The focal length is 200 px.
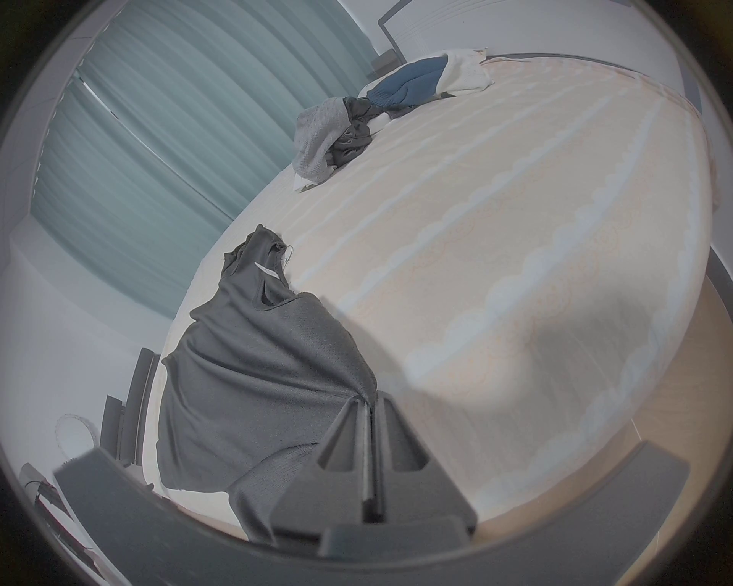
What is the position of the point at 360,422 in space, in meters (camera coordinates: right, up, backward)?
(-0.002, -0.049, -0.067)

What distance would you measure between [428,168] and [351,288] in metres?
0.164

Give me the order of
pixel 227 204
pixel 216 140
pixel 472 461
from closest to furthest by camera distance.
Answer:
pixel 472 461
pixel 216 140
pixel 227 204

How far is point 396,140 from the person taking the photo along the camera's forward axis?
0.297m

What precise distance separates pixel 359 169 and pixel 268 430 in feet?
1.207

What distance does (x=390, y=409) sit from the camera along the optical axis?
0.072m

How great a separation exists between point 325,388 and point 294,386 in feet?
0.104

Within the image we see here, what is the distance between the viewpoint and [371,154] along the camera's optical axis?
1.037ft

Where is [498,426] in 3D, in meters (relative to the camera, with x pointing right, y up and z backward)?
(0.059, -0.059, -0.068)

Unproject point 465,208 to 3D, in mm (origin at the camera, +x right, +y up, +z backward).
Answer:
(80, 68, -141)

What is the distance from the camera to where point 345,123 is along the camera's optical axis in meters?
0.319

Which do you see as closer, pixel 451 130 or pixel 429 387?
pixel 429 387

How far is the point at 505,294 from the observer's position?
3.70 inches

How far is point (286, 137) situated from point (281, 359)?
1.619 metres

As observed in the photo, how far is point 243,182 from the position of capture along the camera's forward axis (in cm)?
124.7

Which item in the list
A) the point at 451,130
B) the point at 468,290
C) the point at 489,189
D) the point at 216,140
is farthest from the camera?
the point at 216,140

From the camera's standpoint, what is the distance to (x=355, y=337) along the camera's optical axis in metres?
0.138

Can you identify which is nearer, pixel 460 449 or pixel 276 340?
pixel 460 449

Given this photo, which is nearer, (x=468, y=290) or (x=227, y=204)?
(x=468, y=290)

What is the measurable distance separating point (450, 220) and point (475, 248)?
0.122 ft

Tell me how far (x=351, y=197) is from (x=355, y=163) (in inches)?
5.15

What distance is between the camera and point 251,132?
1.026m

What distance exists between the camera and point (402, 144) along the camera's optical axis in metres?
0.269
